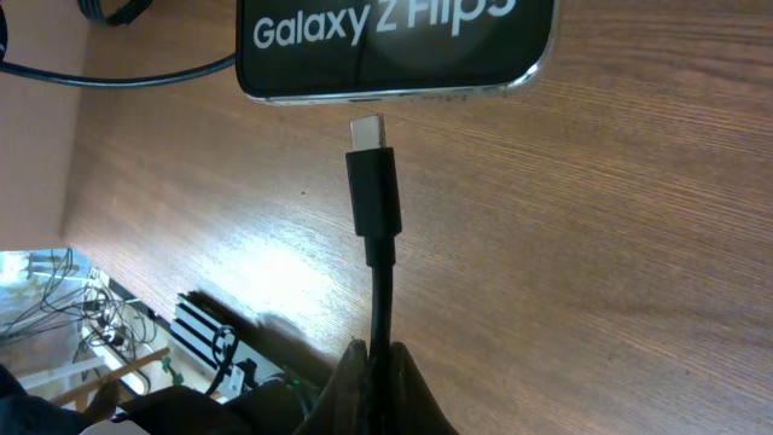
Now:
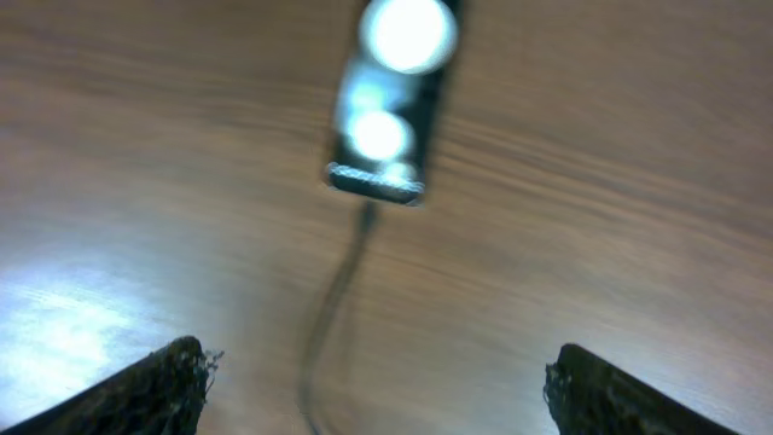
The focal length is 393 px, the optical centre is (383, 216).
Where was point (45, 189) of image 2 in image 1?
[342, 130]
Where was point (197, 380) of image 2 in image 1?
on the gripper
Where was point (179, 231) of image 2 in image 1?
[459, 167]
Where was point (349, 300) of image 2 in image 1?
[650, 246]
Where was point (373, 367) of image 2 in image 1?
[676, 324]
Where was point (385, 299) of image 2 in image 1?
[700, 248]
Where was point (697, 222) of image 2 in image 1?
out of view
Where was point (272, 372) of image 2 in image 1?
[548, 313]
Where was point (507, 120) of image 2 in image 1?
out of view
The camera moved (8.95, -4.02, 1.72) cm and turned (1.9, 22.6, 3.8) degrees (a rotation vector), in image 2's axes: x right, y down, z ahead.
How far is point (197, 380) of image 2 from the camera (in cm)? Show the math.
Match in image 1: it moves with the camera, so can't triangulate
Estimated depth ~ 9.1 cm
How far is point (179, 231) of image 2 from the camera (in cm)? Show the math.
Match in image 1: (459, 167)
Lens distortion: small
Without the rotation = (459, 167) rotated by (-1.9, -22.6, -3.8) degrees = (299, 180)
Shift in x = 299 - 179 = 120 px
Pixels from centre = 299 - 383 = -84 px
Depth = (focal length * move right - pixels from centre * move ahead) / shift = (393 * 8.95 - (-84) * 1.72) / 120 = (3517.35 - (-144.48)) / 120 = 3661.83 / 120 = 30.5 cm
